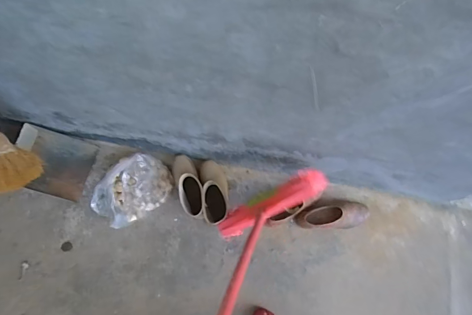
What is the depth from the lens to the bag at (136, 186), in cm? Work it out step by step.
Edges: (160, 160), (103, 216)
Actual size across the view ≈ 25.6 cm
Apparent size = sqrt((160 - 103)^2 + (216 - 160)^2) = 80 px
Focal length ≈ 350 px
Distance = focal length * actual size / apparent size = 350 * 25.6 / 80 = 112.0 cm
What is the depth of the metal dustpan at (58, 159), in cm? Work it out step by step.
Edges: (15, 143), (92, 167)
Actual size across the view ≈ 27.8 cm
Apparent size = sqrt((92 - 15)^2 + (167 - 143)^2) = 81 px
Distance = focal length * actual size / apparent size = 350 * 27.8 / 81 = 120.1 cm
